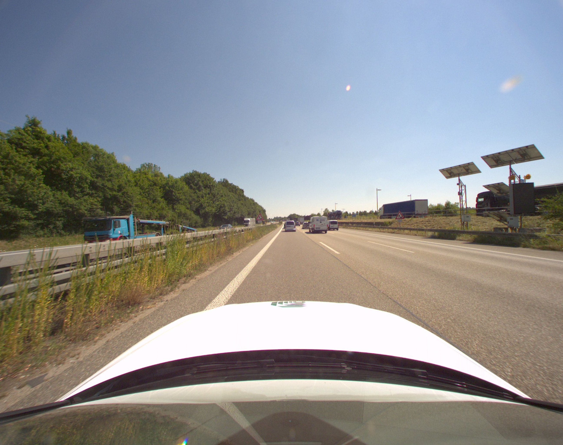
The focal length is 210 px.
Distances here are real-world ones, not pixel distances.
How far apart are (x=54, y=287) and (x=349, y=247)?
1188cm

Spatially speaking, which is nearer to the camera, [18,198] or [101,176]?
[18,198]

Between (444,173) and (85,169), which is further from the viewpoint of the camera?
(85,169)

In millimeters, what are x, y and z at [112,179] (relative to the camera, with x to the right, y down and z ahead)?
(-27259, -6449, 33197)

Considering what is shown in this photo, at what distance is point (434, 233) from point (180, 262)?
849 inches

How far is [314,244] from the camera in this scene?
14236 millimetres

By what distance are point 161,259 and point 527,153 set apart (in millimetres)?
21845

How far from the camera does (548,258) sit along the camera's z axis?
8.22m

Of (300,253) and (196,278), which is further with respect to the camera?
(300,253)

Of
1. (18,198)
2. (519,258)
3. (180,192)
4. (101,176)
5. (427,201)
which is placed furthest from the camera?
(180,192)

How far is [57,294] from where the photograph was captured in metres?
2.94

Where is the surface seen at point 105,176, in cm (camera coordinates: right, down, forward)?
(-2713, -668, 3177)

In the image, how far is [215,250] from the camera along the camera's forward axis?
9293 millimetres

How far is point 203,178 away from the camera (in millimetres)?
74412

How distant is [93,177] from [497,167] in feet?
151

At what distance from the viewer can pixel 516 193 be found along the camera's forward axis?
1414 centimetres

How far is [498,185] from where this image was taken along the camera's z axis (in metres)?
15.5

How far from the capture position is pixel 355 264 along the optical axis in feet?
25.1

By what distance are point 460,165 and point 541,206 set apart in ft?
20.1

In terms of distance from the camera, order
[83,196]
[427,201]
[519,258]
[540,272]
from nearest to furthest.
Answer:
[540,272]
[519,258]
[83,196]
[427,201]

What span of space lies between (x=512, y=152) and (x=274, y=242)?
17.8 m

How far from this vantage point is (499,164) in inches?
621

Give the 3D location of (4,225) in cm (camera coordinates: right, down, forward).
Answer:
(-2711, 43, 2034)
